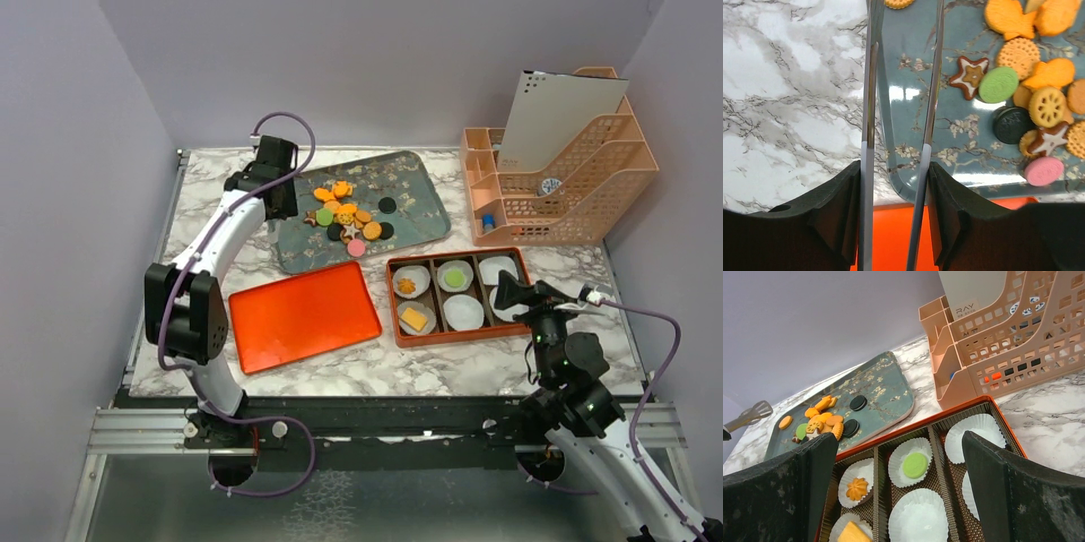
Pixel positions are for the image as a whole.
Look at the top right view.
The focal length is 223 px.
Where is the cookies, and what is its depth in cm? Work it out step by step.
Position in the image: (1028, 84)
Endpoints: (1046, 62), (1049, 86)
Size in pixels = √((1049 - 1046)² + (86 - 62)²) = 24 px
Physical size ≈ 2.6 cm
Distance = focal length · physical size / size in pixels = 223 · 2.6 / 24 = 24.2 cm
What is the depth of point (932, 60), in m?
0.268
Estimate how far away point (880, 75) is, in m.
0.270
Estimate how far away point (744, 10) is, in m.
0.275
